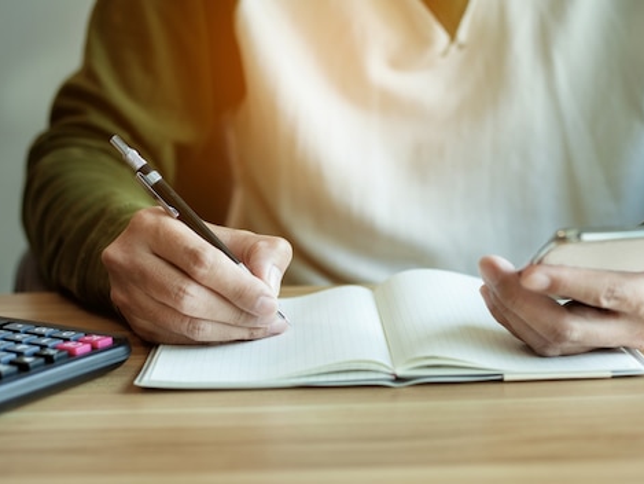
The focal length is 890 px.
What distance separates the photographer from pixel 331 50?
1041 millimetres

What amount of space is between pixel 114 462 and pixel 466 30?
0.70 m

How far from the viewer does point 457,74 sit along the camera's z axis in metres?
1.02

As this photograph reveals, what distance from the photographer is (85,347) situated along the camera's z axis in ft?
1.97

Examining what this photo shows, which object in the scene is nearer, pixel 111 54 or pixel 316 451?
pixel 316 451

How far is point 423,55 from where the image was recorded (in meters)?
1.02

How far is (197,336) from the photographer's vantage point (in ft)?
2.10

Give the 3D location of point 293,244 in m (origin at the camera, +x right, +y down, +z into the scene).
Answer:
(-0.03, 0.00, 1.07)

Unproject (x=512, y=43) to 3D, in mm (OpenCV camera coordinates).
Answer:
(217, -226, 1004)

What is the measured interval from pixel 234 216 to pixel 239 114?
0.49 ft

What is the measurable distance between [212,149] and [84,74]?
0.64 feet

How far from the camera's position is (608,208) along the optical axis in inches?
40.3

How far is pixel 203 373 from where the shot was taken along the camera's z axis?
592 mm

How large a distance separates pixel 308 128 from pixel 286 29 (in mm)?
122

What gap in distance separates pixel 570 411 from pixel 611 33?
0.61m

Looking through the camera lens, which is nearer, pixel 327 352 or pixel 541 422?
pixel 541 422

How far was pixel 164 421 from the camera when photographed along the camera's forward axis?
1.71 feet

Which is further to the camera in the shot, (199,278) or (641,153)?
(641,153)

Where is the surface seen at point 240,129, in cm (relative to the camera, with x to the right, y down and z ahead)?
(-10, -14, 110)

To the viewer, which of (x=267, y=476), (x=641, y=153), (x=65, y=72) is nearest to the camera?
(x=267, y=476)

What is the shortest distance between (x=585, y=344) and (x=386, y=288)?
0.23m

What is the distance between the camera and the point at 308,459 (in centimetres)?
46

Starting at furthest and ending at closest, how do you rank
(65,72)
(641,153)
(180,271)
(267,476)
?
(65,72)
(641,153)
(180,271)
(267,476)
